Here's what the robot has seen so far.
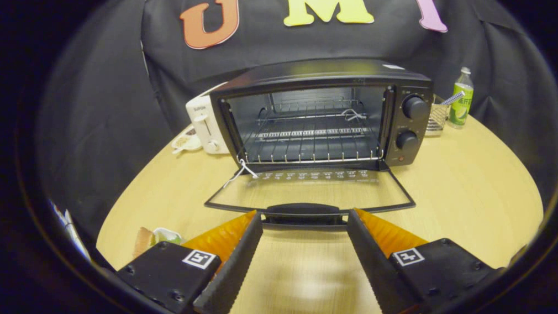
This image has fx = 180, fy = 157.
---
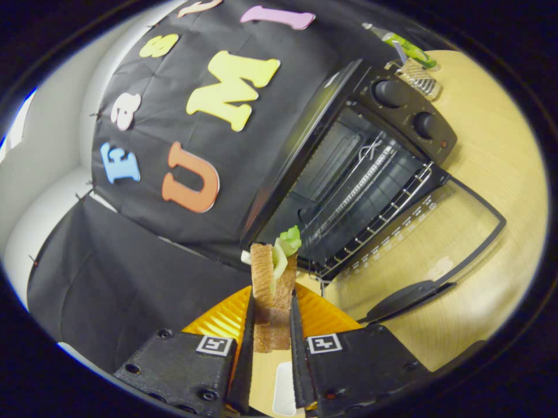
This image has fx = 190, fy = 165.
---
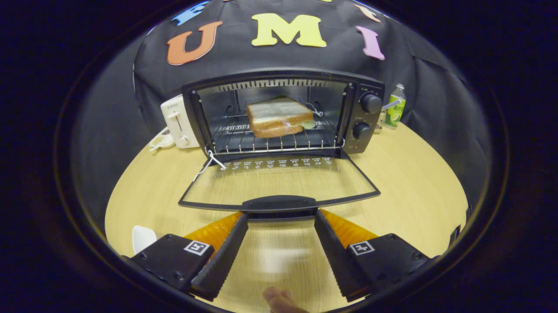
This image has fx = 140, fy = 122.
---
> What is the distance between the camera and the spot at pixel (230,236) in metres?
0.088
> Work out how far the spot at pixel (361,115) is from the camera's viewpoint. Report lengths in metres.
0.190
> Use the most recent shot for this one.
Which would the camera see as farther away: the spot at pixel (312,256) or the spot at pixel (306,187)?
spot at pixel (306,187)
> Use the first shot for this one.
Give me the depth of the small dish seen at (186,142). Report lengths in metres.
0.504
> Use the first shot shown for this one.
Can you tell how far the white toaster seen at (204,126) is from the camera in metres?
0.370
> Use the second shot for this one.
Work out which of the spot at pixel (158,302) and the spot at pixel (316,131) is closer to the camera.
spot at pixel (316,131)
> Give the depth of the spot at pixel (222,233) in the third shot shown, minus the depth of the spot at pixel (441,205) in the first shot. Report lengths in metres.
-0.083
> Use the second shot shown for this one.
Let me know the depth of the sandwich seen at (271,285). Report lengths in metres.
0.124
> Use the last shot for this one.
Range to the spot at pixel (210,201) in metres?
0.196
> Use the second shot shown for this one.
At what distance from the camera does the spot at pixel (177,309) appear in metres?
0.598
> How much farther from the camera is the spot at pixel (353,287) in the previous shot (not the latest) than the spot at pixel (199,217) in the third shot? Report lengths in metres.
0.091
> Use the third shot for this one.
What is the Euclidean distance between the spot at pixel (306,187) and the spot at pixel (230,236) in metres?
0.159
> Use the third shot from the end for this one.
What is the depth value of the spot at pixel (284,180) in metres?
0.317
